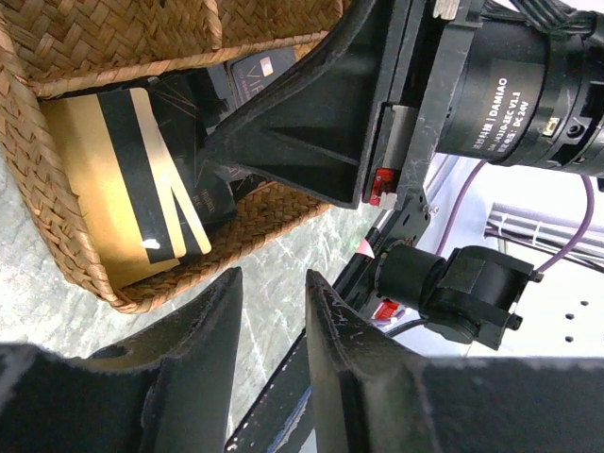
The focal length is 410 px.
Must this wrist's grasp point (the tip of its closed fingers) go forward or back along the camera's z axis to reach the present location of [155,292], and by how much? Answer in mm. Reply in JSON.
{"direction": "forward", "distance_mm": 45}

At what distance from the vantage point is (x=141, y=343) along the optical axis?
7.9cm

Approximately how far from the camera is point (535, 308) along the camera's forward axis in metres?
0.353

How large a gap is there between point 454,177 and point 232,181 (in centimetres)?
38.7

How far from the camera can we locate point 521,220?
26.83 inches

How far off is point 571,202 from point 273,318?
1.722 feet

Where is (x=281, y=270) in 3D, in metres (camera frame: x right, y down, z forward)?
(-0.017, 0.037, 0.346)

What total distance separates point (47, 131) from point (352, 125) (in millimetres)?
117

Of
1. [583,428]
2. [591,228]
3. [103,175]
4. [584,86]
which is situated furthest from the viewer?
[591,228]

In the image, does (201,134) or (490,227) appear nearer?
(201,134)

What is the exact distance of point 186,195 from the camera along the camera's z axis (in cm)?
20.0

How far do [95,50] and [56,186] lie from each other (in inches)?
3.34

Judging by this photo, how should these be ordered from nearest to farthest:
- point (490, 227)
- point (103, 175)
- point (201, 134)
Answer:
point (103, 175)
point (201, 134)
point (490, 227)

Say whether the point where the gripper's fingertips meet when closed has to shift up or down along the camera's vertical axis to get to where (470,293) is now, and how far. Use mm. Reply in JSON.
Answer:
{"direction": "down", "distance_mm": 40}

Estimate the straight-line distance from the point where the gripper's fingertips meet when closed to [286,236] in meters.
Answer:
0.190

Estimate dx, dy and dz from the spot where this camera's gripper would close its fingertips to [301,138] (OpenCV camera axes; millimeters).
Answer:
(10, -58, 33)

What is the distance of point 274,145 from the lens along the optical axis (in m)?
0.191

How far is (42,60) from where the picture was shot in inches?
7.12

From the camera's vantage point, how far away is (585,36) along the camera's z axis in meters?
0.149

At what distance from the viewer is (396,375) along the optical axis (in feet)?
0.126

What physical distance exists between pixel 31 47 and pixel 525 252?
72.2cm

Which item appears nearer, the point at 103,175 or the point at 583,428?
the point at 583,428

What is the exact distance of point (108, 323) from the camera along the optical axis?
24.0 centimetres

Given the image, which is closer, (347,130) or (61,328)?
(347,130)

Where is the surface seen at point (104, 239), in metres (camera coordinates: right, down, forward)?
(-0.090, 0.006, 0.183)

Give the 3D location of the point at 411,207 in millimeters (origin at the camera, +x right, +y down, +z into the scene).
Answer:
(126, -22, 472)

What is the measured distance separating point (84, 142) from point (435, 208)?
44.7cm
